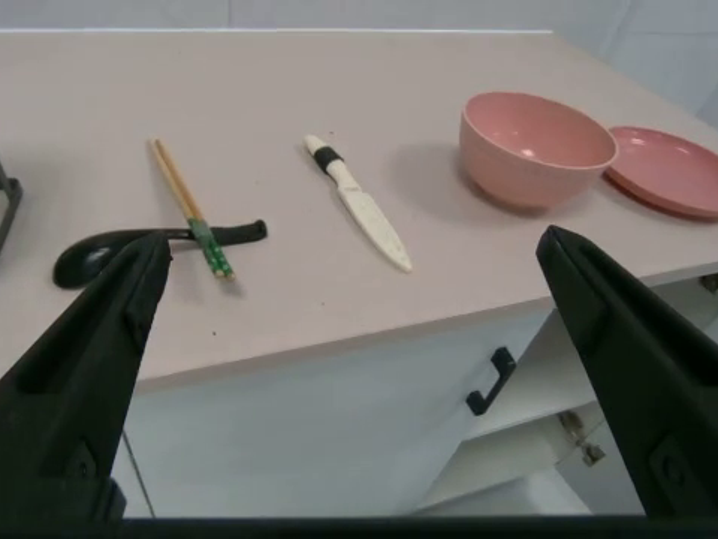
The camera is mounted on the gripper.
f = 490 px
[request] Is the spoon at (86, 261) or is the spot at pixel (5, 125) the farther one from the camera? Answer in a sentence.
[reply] Between the spoon at (86, 261) and the spot at pixel (5, 125), the more distant from the lens is the spot at pixel (5, 125).
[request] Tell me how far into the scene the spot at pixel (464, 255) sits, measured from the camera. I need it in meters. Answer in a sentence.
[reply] Measured from the camera, the spot at pixel (464, 255) is 0.435 m away.
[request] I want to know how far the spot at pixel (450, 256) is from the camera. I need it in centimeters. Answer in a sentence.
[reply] The estimated depth of the spot at pixel (450, 256) from the camera is 43.0 cm.
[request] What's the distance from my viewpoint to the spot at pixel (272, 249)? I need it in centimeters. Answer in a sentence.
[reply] Relative to the camera, the spot at pixel (272, 249) sits at a depth of 39.8 cm.
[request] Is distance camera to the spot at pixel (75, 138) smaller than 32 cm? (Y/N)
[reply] N
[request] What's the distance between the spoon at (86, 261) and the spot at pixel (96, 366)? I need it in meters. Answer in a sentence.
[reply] The Euclidean distance from the spoon at (86, 261) to the spot at pixel (96, 366) measures 0.292 m.
